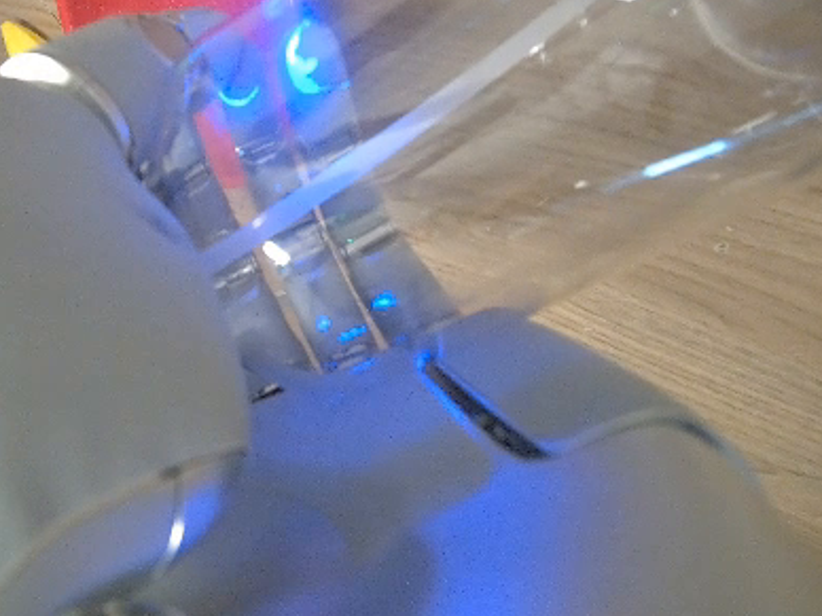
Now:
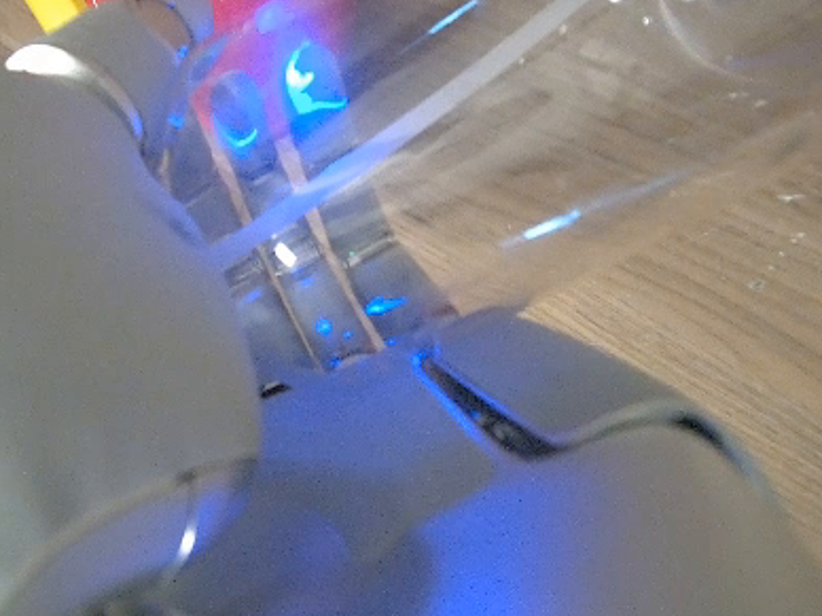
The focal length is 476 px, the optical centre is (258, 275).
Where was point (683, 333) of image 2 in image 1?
[666, 305]
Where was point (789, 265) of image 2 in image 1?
[745, 224]
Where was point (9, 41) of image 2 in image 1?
hidden
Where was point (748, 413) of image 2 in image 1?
[749, 376]
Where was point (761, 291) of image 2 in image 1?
[727, 252]
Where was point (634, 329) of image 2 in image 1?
[620, 308]
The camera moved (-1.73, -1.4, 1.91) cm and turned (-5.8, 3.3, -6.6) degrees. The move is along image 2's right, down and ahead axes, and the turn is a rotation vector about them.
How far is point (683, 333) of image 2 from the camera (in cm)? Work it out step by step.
Same point in image 1: (666, 305)
Lens distortion: small
Corrected for the turn = (666, 305) rotated by (5.8, -3.3, 6.6) degrees = (615, 299)
Parallax in x = 615 - 683 = -68 px
Pixels from centre = 615 - 258 = 357 px
Depth = (focal length * move right - pixels from centre * move ahead) / parallax = (476 * (-1.73) - 357 * 1.91) / (-68) = (-823.48 - 681.87) / (-68) = -1505.35 / (-68) = 22.1 cm
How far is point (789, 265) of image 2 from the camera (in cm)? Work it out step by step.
Same point in image 1: (745, 224)
Lens distortion: small
Corrected for the turn = (745, 224) rotated by (5.8, -3.3, 6.6) degrees = (701, 232)
Parallax in x = 701 - 789 = -88 px
Pixels from centre = 701 - 258 = 443 px
Depth = (focal length * move right - pixels from centre * move ahead) / parallax = (476 * (-1.73) - 443 * 1.91) / (-88) = (-823.48 - 846.13) / (-88) = -1669.61 / (-88) = 19.0 cm
